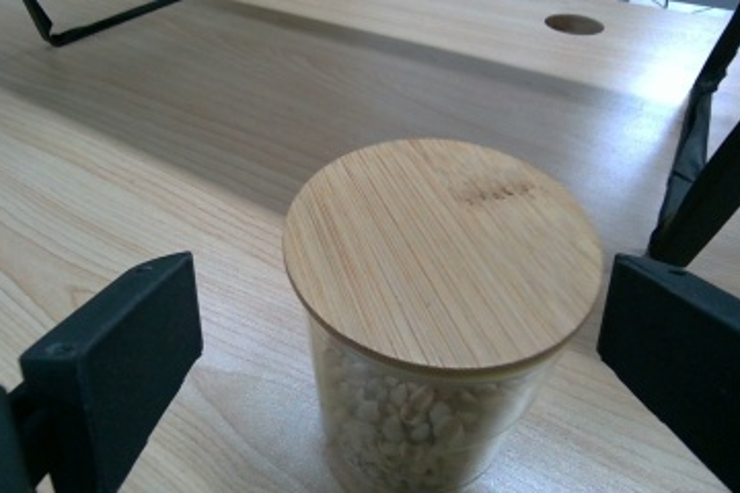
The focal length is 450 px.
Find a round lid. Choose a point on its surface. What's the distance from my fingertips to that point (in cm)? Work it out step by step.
Where the fingertips would meet: pixel (394, 272), depth: about 11.2 cm
Round lid: pixel (442, 251), depth: about 9.4 cm
Forward = object depth - fingertip depth = 9.4 - 11.2 = -1.8 cm
Right of the fingertips: about 0.9 cm
Down from the fingertips: about -0.5 cm
Straight-line distance = sqrt(forward^2 + right^2 + down^2) = sqrt((-1.8)^2 + 0.9^2 + (-0.5)^2) = 2.1 cm
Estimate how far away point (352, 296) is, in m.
0.086
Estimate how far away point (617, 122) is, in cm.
28.1
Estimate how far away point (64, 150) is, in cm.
26.2
